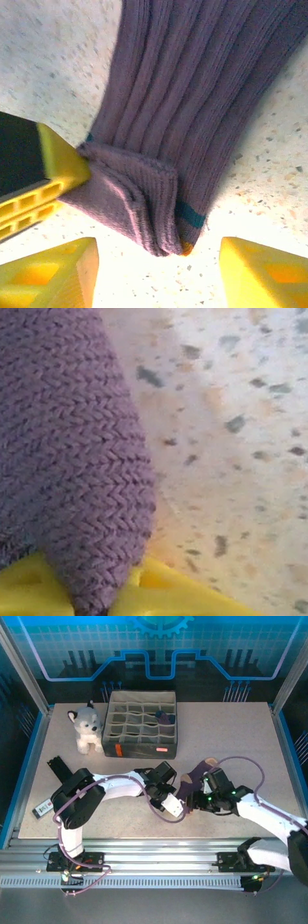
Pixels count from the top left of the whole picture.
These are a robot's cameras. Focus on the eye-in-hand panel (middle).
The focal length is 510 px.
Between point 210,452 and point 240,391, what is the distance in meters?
0.013

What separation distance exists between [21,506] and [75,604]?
0.019 m

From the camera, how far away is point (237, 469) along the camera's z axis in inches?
3.79

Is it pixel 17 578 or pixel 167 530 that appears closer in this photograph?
pixel 17 578

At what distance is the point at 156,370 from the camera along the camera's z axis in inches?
3.78

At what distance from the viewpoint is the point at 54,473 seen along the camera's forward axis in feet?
0.262

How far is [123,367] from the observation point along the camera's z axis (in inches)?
3.82

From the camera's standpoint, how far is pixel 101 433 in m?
0.080

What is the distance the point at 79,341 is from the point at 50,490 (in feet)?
0.080

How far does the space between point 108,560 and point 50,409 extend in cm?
2.5

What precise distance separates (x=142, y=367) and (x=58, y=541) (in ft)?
0.122

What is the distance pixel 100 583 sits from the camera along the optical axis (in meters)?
0.077

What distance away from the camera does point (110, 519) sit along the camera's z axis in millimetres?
79

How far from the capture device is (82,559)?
0.254 ft

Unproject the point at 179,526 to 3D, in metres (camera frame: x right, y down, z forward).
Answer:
(0.004, 0.012, 0.100)

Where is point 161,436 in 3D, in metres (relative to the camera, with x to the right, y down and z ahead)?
(0.001, -0.005, 0.098)

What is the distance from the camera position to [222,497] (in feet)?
0.321

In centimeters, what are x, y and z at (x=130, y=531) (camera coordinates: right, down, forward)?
(-0.4, 1.0, 8.0)

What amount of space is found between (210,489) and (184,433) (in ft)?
0.038
